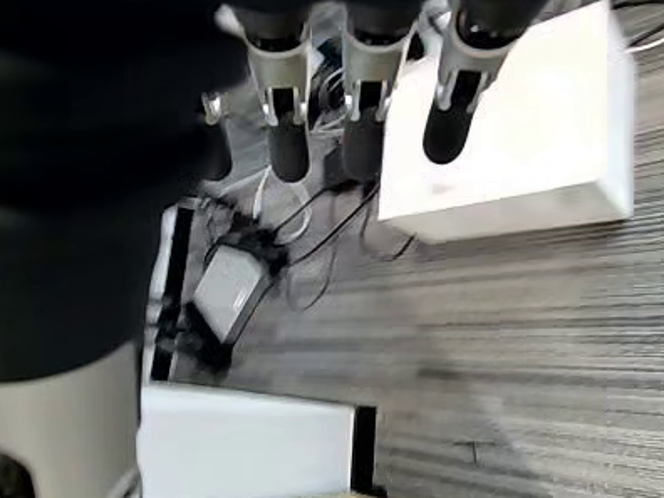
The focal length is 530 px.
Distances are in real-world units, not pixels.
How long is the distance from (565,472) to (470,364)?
16.6 centimetres

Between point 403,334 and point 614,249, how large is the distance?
0.291m

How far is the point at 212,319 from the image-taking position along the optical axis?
96.0cm

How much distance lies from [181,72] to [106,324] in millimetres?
28

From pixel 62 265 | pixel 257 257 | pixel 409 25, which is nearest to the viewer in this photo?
pixel 62 265

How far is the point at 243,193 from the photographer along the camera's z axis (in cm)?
99.9

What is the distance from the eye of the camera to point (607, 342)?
652 millimetres

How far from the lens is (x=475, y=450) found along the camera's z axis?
2.328 ft

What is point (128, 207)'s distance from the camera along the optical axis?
49mm

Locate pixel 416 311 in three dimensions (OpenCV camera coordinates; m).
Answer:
(0.127, 0.094, 0.801)

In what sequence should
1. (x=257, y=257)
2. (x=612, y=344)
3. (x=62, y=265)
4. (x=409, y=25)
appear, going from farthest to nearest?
(x=257, y=257) > (x=612, y=344) > (x=409, y=25) > (x=62, y=265)

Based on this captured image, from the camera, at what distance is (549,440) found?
661mm

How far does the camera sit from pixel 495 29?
0.115 metres

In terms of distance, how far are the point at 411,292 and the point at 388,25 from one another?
70.2cm

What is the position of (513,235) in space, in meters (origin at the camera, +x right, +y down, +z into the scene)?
(0.244, -0.016, 0.750)

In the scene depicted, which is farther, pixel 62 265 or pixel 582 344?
pixel 582 344

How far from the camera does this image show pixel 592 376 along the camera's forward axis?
651 millimetres

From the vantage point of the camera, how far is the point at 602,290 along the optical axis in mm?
669

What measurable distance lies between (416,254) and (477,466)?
0.309 meters

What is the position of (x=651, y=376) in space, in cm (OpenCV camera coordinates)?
(34.8, 14.2, 61.7)

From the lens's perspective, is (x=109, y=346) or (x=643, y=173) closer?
(x=109, y=346)

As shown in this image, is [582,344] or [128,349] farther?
[582,344]
